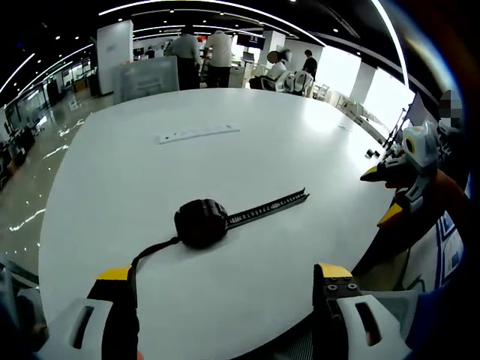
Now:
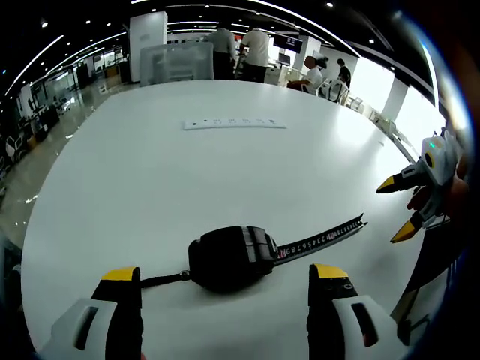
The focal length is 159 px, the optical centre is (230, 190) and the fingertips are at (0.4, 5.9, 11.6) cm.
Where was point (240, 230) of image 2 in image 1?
[201, 200]
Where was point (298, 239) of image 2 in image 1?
[246, 209]
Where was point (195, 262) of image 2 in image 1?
[180, 227]
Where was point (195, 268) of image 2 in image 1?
[181, 231]
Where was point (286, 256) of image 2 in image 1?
[238, 221]
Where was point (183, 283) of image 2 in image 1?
[174, 246]
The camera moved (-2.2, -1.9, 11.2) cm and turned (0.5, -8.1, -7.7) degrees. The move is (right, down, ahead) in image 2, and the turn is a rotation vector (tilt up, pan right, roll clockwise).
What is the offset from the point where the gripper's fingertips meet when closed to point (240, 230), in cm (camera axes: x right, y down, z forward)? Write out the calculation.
Match in image 1: (201, 200)
Lens distortion: small
With the camera's turn undone = (201, 200) rotated by (-0.5, 8.1, 7.7) degrees = (223, 199)
Disparity in y = 199 - 230 = -31 px
Pixels from centre = 199 - 190 = 9 px
Depth = (focal length · move down - pixels from centre · move ahead) / disparity = (159 · (-1.9) - 9 · 11.2) / (-31) = (-302.1 - 100.8) / (-31) = -402.9 / (-31) = 13.0 cm
Right of the camera = (x - centre x) · depth / focal length = (240 - 230) · 13.0 / 159 = 0.8 cm
Down from the camera = (y - centre y) · depth / focal length = (230 - 190) · 13.0 / 159 = 3.3 cm
From the fingertips = (right, down, depth) - fingertips = (0.8, 3.3, 13.0) - (0.4, 5.9, 11.6) = (0.4, -2.6, 1.4) cm
Between the fingers? no
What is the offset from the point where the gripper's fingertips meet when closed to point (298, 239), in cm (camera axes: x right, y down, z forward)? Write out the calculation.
Match in image 1: (246, 209)
Lens distortion: too large to triangulate
Depth ≈ 20.9 cm
Right of the camera ≈ 9.9 cm
Down from the camera ≈ 7.2 cm
From the fingertips = (right, down, depth) - fingertips = (9.9, 7.2, 20.9) - (0.4, 5.9, 11.6) = (9.5, 1.3, 9.3) cm
Between the fingers? no
